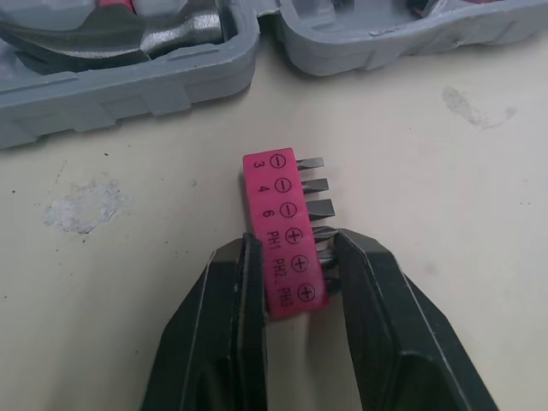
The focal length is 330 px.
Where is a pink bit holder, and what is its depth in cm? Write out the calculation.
Pixel: (276, 193)
Edges: (266, 151), (300, 313)
Span in pixels = √((300 - 266)² + (313 - 151)²) = 166 px
Actual span ≈ 4.6 cm
Depth = focal length × actual span / span in pixels = 330 × 4.6 / 166 = 9.1 cm
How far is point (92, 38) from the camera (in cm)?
10.1
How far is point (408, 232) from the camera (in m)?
0.103
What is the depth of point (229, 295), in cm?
6.6
